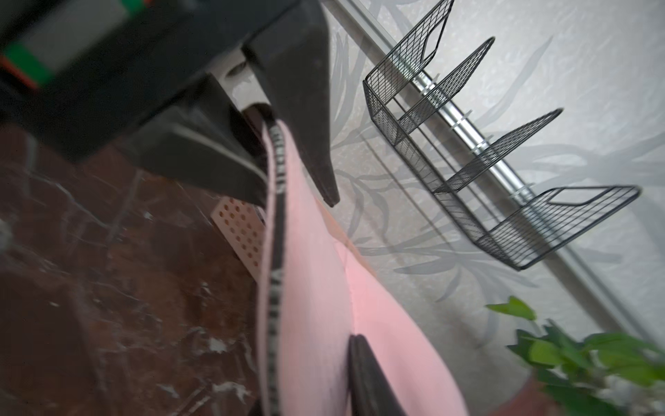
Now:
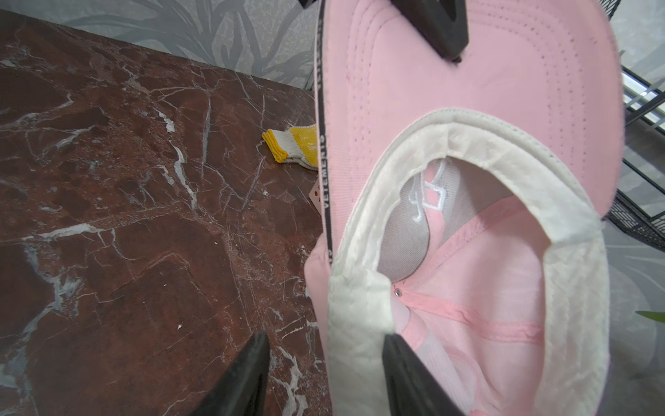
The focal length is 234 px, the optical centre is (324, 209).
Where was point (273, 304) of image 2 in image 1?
[163, 378]
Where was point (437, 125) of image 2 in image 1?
moved
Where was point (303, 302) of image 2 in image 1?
[209, 360]
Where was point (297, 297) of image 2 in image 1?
[200, 356]
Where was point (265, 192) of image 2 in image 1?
[147, 215]
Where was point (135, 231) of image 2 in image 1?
out of view
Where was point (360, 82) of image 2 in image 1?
moved
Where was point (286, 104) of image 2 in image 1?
hidden
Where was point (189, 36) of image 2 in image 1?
out of view
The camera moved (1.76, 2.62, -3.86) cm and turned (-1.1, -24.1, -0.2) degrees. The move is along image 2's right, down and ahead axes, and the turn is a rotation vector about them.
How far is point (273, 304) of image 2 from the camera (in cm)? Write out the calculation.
Same point in image 1: (163, 378)
Lens distortion: small, but non-square pixels can throw off triangulation
Depth by eye ≈ 29.5 cm
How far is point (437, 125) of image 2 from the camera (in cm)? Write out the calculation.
Same point in image 1: it moved, so can't triangulate
Depth by eye ≈ 11.3 cm
